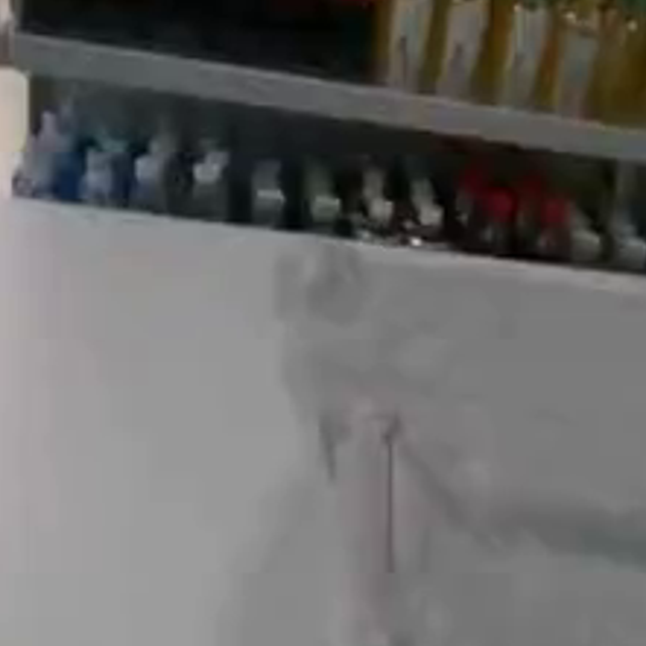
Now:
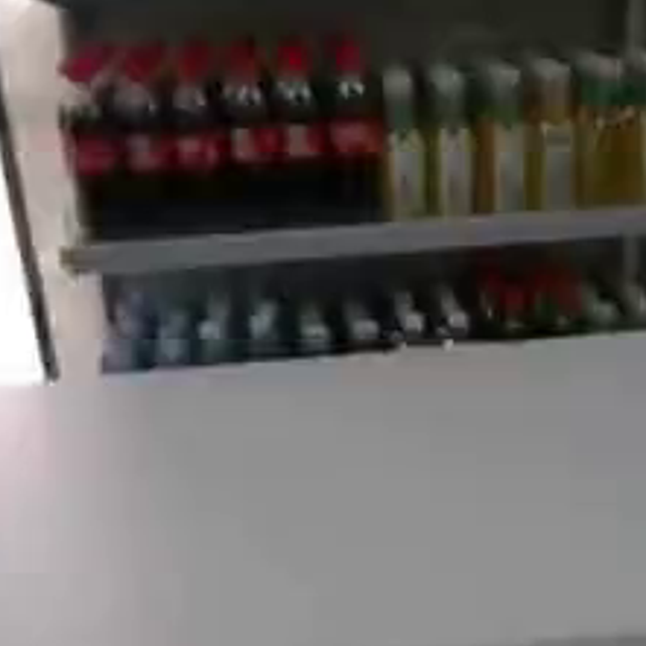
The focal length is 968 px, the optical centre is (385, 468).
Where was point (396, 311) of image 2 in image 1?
[363, 192]
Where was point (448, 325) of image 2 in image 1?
[418, 221]
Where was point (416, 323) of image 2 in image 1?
[383, 210]
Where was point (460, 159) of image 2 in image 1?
[470, 30]
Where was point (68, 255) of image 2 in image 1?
out of view
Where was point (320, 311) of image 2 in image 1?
[278, 173]
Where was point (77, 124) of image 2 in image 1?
out of view
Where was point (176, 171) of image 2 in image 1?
out of view
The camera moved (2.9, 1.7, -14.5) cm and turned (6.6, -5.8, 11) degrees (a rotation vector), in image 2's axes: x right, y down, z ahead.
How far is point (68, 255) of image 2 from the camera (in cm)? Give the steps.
Same point in image 1: out of view, so can't triangulate
Estimated depth ≈ 133.3 cm
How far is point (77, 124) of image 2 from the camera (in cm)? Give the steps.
Same point in image 1: out of view, so can't triangulate
Estimated depth ≈ 128.9 cm
